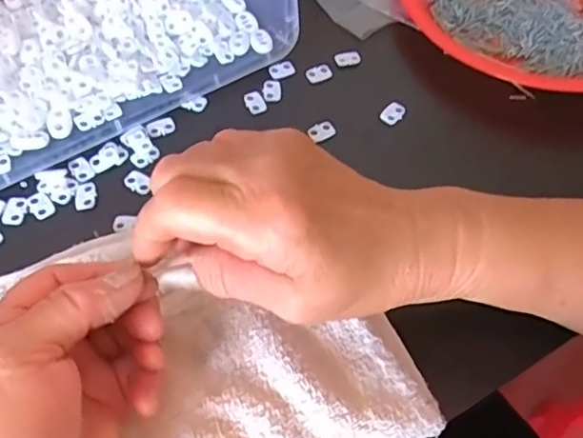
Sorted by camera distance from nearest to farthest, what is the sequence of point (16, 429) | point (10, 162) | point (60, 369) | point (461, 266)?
point (16, 429) → point (60, 369) → point (461, 266) → point (10, 162)

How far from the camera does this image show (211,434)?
10.93 inches

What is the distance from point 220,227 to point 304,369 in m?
0.104

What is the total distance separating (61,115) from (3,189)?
59 mm

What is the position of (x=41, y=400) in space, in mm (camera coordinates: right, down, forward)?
(-91, 66, 214)

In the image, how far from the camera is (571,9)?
0.464 meters

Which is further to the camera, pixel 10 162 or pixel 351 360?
pixel 10 162

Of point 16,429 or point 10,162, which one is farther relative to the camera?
point 10,162

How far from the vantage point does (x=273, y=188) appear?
219mm

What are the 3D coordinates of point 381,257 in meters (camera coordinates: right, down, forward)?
(0.036, 0.016, 0.237)

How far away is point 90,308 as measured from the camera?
0.237 m

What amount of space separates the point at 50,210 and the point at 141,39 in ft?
0.466

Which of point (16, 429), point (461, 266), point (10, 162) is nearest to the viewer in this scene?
point (16, 429)

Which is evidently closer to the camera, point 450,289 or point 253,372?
point 450,289

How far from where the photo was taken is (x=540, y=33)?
0.447m

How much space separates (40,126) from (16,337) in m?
0.194

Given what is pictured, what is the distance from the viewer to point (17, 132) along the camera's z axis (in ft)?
1.212

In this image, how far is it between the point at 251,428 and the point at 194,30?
28.6cm

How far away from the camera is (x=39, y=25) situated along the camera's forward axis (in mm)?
407

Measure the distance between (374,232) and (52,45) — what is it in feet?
0.938

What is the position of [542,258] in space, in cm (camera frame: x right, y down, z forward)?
(11.0, 1.7, 25.8)

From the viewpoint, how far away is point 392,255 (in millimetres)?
239

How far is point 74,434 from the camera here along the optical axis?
0.730 feet
